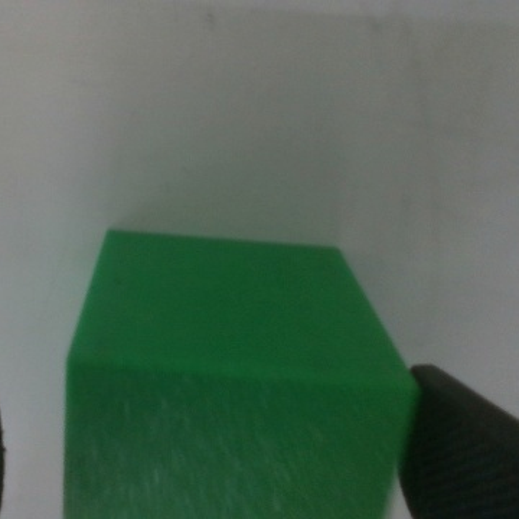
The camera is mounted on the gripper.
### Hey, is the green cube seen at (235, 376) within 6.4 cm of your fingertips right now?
yes

